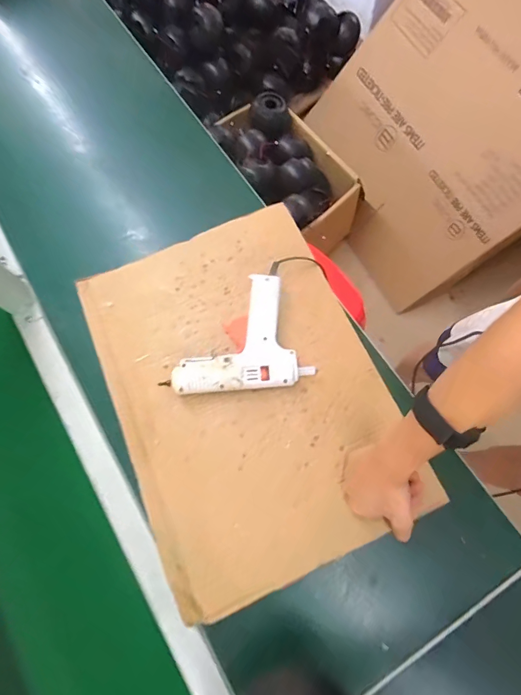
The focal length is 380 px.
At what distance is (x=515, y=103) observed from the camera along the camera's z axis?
40.92 inches

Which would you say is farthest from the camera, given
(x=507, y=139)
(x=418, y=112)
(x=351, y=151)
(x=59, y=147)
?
(x=351, y=151)

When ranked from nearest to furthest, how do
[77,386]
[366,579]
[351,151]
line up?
[366,579] < [77,386] < [351,151]

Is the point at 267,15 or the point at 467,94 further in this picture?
the point at 267,15

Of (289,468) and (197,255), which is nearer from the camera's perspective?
(289,468)

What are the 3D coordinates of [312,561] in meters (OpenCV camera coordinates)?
(0.065, 0.267, 0.472)

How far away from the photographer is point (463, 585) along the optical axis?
1.540ft

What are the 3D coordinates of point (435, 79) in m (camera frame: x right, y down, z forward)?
(0.534, -0.815, 1.154)

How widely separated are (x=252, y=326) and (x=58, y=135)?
2.186 feet

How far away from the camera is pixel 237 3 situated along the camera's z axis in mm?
1316

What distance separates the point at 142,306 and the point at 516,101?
1.164 meters

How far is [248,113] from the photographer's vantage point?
1238mm

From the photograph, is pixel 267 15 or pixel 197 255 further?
pixel 267 15

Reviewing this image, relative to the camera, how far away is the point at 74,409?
54.7 cm

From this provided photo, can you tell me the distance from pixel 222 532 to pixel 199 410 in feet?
0.526

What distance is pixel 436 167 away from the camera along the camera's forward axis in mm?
1179

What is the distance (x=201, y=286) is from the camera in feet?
1.941

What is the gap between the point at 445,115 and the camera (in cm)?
114.9

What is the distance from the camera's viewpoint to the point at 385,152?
50.60 inches

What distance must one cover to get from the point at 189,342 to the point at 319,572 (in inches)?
13.78

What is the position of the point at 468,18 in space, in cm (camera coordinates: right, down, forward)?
(59.0, -93.0, 107.1)

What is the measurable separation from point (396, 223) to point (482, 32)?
0.532m

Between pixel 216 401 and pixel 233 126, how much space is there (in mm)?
995
